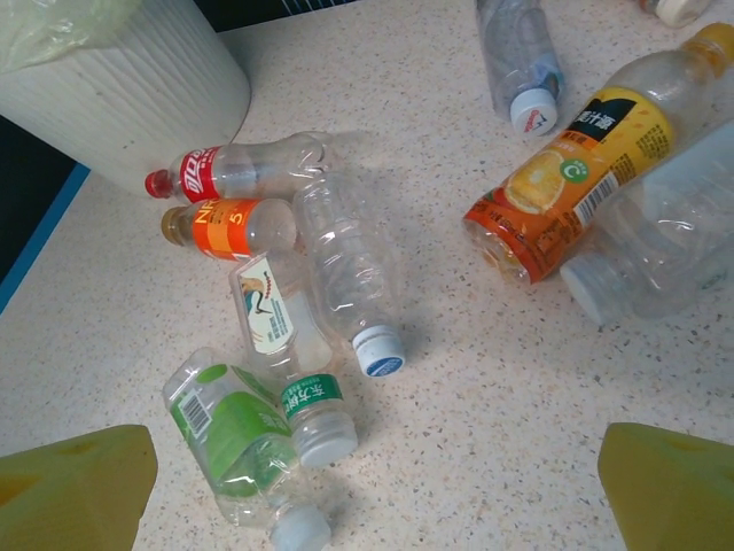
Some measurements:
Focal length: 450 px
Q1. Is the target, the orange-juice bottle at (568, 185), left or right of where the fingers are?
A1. Easy: right.

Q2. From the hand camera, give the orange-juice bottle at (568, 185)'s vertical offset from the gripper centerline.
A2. 0.5 cm up in the wrist view.

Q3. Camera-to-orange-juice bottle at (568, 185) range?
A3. 26.5 cm, roughly.

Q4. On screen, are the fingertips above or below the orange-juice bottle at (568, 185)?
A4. In the photo, the fingertips are below the orange-juice bottle at (568, 185).

